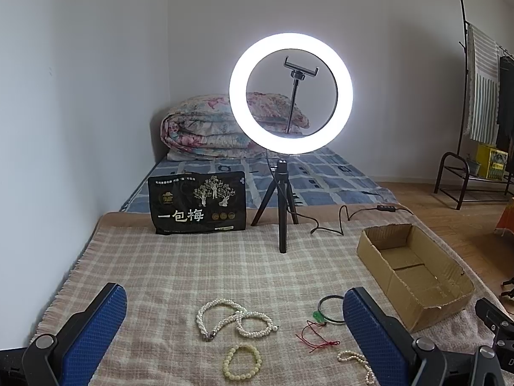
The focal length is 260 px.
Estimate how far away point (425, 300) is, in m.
0.382
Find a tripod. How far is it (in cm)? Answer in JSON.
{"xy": [279, 183], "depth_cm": 58.3}
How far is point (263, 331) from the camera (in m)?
0.376
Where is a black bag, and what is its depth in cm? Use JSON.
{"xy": [188, 202], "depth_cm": 62.4}
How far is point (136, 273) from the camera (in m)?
0.504
